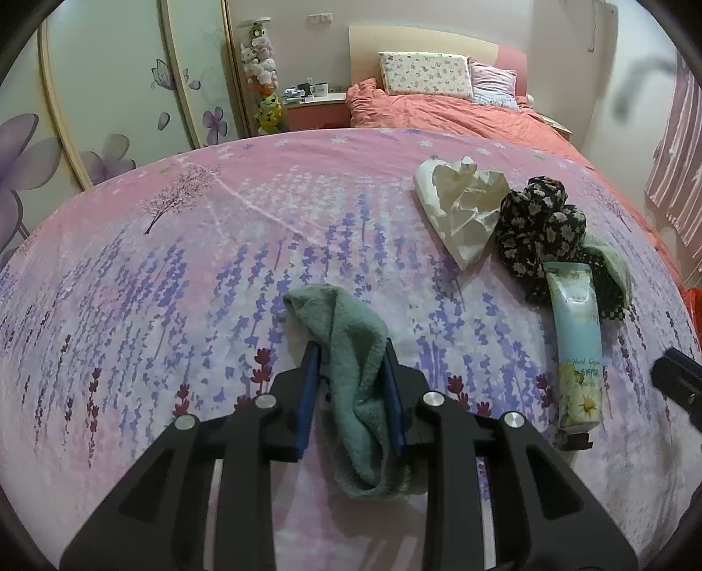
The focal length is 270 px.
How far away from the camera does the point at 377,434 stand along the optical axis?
0.303 feet

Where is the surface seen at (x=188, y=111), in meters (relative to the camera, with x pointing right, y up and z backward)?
(-0.857, 0.934, -1.016)

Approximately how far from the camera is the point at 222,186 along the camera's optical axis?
0.819 feet

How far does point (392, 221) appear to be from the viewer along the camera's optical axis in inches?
7.74

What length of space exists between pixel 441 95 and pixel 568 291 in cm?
192.1

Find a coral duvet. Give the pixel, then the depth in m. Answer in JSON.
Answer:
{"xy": [439, 110], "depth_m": 1.246}

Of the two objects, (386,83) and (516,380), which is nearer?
(516,380)

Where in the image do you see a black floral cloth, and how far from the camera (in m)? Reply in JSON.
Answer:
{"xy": [540, 224], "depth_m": 0.142}

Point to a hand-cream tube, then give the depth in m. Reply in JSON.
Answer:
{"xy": [575, 338], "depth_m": 0.105}

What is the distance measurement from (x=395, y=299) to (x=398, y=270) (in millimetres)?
22

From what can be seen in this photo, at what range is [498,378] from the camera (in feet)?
0.39

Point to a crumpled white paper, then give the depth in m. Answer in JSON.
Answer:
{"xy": [461, 211], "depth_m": 0.155}

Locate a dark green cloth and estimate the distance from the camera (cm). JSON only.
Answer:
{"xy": [351, 325], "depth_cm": 11.8}

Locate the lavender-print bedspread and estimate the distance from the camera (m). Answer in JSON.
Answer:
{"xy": [176, 264], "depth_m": 0.179}

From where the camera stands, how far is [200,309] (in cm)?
15.1

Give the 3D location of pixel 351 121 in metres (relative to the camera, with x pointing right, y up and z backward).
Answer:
(0.013, 0.861, -1.217)

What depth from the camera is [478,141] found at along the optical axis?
31.1cm

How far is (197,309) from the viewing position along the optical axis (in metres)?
0.15

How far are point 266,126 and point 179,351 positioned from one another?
211.3 cm

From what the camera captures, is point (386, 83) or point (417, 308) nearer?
point (417, 308)

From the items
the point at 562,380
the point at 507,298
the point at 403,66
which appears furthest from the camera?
the point at 403,66

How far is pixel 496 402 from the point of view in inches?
4.32

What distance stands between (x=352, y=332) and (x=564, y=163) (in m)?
0.45
